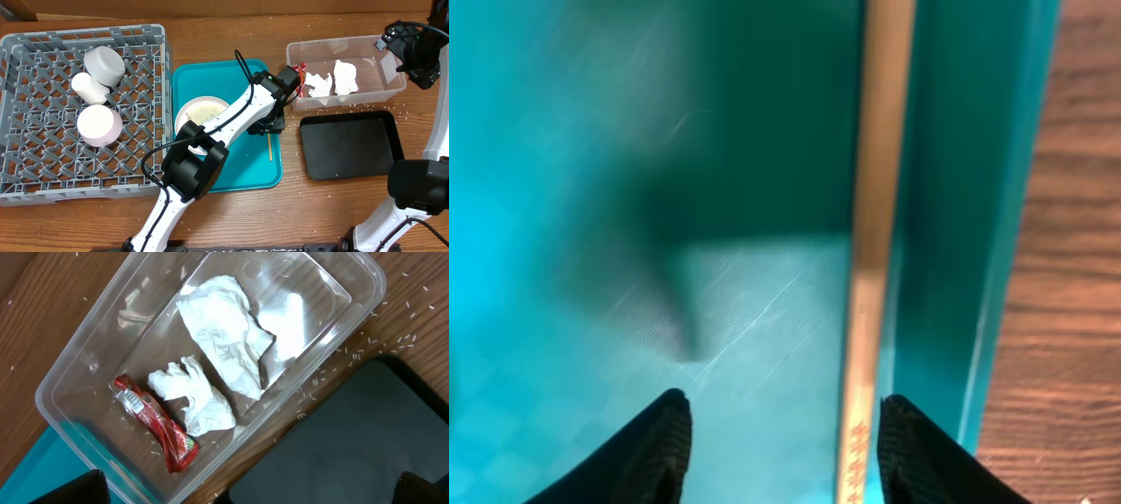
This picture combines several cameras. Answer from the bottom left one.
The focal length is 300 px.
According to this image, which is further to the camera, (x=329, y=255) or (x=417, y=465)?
(x=417, y=465)

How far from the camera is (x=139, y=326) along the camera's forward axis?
1.207 ft

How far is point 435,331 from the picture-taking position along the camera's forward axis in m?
0.289

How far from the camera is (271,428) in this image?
1.169ft

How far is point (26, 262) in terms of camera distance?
42.3 cm

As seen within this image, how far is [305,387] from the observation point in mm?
338

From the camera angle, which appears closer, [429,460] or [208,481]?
[429,460]

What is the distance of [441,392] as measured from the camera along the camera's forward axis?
29.5cm

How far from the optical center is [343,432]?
32.6cm

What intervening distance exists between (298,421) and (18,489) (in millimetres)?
444

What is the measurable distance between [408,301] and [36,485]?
564 mm

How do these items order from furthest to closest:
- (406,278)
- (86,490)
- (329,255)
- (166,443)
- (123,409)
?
(123,409)
(166,443)
(406,278)
(329,255)
(86,490)

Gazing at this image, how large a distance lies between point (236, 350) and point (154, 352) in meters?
0.118

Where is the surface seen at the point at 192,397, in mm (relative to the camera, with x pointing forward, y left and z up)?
(348, 36, -23)

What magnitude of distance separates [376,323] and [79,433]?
1.117 ft

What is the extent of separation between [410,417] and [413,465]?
0.054m

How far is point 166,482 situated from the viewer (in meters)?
0.410

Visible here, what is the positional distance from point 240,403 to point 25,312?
332 millimetres

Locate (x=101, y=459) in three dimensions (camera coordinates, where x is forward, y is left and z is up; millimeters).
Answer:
(329, 130, -87)

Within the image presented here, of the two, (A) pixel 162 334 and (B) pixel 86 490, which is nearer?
(B) pixel 86 490

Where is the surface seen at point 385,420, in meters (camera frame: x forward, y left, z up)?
(0.311, -0.176, -0.046)

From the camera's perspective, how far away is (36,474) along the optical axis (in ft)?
1.546

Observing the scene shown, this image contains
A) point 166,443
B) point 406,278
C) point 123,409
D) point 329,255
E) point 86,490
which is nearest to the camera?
point 86,490
